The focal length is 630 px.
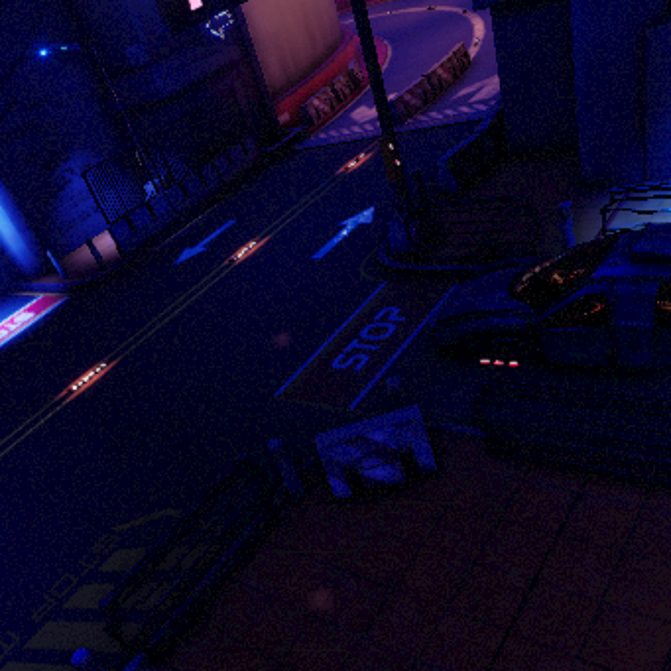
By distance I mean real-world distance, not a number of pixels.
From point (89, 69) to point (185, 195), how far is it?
20.8 feet

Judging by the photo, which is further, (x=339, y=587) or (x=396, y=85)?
(x=396, y=85)

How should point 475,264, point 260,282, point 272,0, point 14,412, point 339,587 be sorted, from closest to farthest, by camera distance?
point 339,587
point 475,264
point 14,412
point 260,282
point 272,0

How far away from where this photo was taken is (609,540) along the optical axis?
6853mm

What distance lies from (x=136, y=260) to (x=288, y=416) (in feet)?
42.2

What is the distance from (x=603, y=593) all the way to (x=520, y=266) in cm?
569

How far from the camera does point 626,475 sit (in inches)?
295

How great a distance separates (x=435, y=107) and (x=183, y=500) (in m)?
20.1

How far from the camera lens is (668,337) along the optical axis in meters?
8.35

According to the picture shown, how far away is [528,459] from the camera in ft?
27.0

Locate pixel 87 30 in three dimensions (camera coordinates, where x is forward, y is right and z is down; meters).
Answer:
(25.03, -9.18, -10.86)

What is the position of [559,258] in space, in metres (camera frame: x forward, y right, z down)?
(9.71, 3.22, -1.01)

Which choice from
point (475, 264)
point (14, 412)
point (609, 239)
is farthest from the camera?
point (14, 412)

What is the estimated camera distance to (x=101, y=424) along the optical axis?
42.7ft

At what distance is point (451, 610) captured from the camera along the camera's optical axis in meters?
6.59

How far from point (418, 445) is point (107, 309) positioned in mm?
13227

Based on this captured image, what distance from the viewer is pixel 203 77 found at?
2533 centimetres

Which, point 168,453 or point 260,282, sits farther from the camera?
point 260,282

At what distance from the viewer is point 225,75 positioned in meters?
26.4

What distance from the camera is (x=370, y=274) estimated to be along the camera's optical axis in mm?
15106

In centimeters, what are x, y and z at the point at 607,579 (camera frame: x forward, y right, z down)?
(644, 285, 258)

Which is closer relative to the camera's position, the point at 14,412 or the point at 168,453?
the point at 168,453

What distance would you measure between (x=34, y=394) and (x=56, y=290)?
7.62 metres
